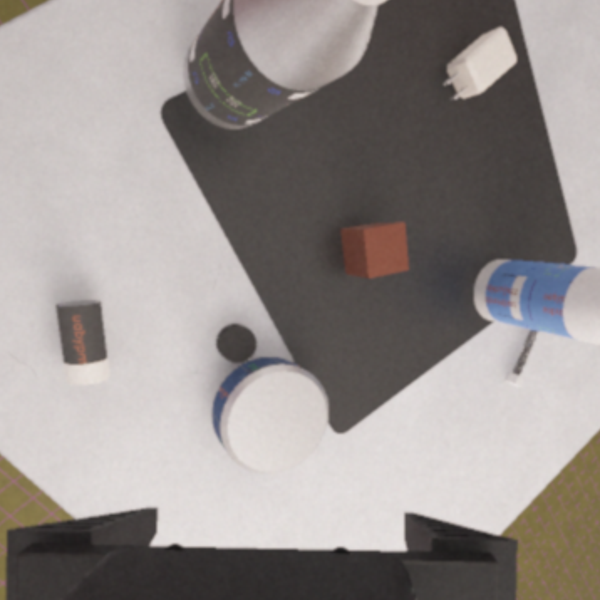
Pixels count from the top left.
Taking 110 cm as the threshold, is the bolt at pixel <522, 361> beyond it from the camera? no
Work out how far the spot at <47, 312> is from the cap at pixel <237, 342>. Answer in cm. 12.3 cm
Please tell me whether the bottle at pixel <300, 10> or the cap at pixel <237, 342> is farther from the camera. the cap
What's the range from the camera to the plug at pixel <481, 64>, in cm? 41.0 cm
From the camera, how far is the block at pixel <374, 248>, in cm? 38.4 cm
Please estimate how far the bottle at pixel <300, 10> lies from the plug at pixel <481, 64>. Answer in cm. 25.1 cm
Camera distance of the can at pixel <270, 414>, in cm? 36.8 cm
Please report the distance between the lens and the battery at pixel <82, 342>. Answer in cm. 32.4 cm
